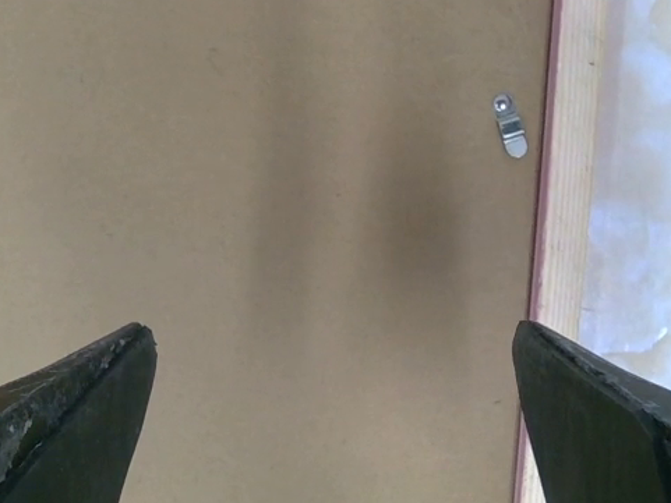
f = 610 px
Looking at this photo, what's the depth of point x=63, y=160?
Depth: 9.6 in.
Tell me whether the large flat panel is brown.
Yes, it is brown.
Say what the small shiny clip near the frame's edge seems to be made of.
It seems to be made of metal.
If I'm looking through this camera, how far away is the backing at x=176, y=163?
That's 9.4 in.
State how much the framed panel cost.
I can't tell its cost from the photo.
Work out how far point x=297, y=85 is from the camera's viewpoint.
Around 9.1 in.
